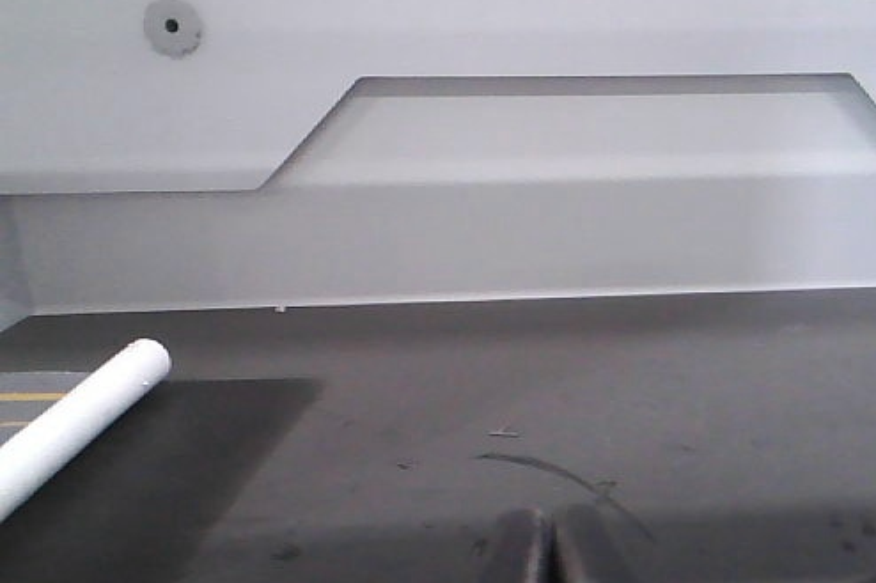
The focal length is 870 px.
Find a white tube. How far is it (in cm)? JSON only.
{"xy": [80, 411], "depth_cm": 59.4}
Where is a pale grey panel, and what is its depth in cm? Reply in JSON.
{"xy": [532, 22], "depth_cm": 88.9}
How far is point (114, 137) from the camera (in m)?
0.890
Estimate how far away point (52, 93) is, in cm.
87.0
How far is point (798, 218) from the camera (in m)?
1.002
